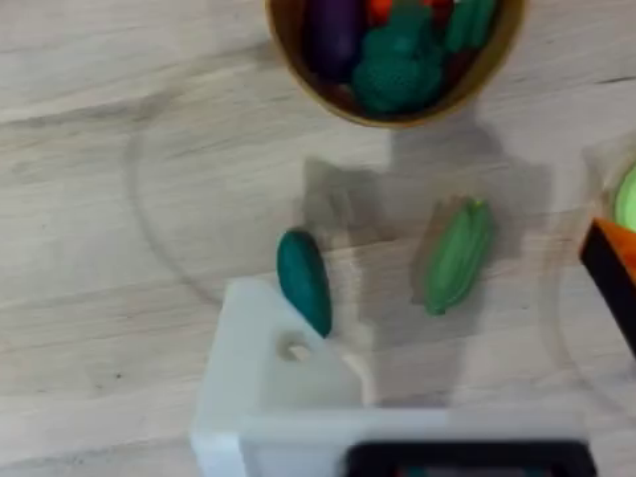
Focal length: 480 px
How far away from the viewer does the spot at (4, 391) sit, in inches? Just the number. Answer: 16.4
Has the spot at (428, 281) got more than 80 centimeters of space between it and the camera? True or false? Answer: false
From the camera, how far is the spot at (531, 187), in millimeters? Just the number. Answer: 363
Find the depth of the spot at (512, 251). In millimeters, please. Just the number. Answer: 370
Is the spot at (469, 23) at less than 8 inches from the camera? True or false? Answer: false
